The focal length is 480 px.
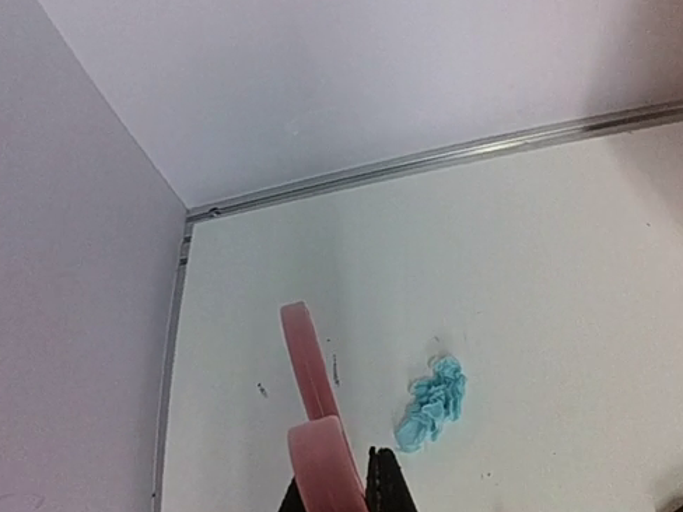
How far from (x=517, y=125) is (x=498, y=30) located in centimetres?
12.0

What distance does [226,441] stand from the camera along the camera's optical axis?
0.36 meters

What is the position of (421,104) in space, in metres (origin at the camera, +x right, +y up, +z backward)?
(0.078, 0.147, -0.443)

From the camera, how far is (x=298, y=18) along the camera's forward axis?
0.36 metres

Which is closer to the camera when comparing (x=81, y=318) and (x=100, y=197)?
(x=81, y=318)

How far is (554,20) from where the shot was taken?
0.36 m

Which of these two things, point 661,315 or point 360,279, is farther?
point 360,279

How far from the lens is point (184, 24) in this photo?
35.6 centimetres

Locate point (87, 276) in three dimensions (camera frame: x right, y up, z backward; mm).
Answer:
(-210, -19, -357)

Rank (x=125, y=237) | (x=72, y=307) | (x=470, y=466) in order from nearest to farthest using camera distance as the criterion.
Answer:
(x=470, y=466), (x=72, y=307), (x=125, y=237)

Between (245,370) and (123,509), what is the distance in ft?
0.53

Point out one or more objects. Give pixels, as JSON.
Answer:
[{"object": "pink brush", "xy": [314, 384]}]

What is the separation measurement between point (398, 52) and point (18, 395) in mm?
404

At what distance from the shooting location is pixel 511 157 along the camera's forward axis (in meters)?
0.44

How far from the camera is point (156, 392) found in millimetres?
402

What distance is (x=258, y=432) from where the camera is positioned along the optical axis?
1.168 feet

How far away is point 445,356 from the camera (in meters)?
0.35

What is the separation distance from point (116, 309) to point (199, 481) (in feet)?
0.54
